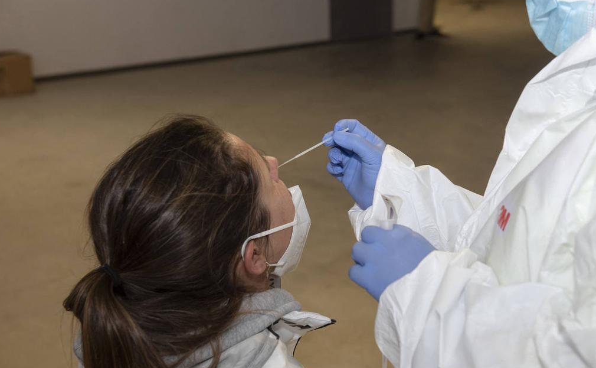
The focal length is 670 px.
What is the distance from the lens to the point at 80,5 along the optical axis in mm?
5421

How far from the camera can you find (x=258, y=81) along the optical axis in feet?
17.7

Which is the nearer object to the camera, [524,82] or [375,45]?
[524,82]

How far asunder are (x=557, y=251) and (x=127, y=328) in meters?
0.59

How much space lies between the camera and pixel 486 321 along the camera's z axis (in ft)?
2.77

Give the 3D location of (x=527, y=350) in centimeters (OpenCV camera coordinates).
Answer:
(28, 20, 81)

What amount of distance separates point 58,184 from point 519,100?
277 cm

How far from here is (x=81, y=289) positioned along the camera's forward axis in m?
0.99

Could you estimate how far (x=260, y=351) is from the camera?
1.04 meters

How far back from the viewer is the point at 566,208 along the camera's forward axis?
2.80 feet

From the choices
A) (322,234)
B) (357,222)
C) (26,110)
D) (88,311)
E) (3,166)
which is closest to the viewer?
(88,311)

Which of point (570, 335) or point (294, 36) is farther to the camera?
point (294, 36)

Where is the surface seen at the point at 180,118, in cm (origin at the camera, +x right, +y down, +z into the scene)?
(-19, -11, 112)

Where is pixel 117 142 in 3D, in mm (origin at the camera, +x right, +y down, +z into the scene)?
(-1048, -240, 3961)

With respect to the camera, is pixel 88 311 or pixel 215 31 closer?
pixel 88 311

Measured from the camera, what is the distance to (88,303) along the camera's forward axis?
0.96 meters

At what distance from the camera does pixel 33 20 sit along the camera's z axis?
5268 millimetres

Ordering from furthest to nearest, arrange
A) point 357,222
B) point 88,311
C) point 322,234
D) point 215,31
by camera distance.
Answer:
point 215,31 > point 322,234 > point 357,222 > point 88,311

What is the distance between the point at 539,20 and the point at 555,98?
0.81 ft

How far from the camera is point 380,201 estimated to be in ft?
4.07

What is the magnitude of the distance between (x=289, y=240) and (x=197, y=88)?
409 cm

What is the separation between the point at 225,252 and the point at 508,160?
0.49 metres

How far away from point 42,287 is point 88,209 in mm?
1557
